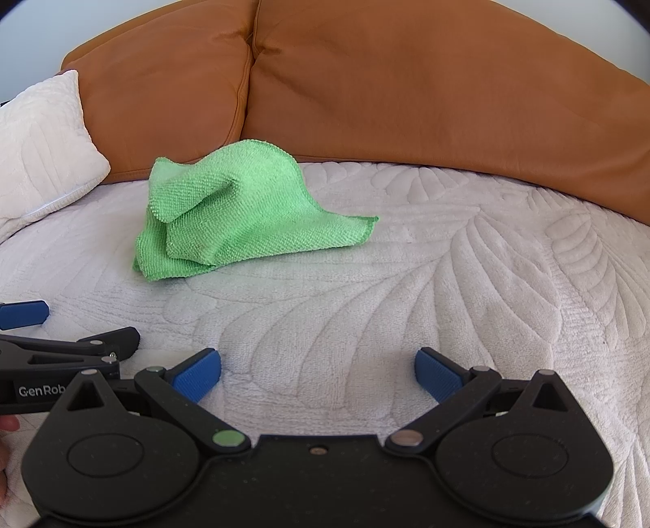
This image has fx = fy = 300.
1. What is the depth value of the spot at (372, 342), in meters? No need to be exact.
0.15 meters.
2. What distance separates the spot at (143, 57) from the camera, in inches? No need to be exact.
14 inches.
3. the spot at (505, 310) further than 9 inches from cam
Nope.
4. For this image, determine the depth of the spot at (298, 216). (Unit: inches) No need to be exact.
8 inches.
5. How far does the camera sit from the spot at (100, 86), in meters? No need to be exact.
0.38 meters.
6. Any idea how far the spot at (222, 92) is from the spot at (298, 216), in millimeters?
304 millimeters.
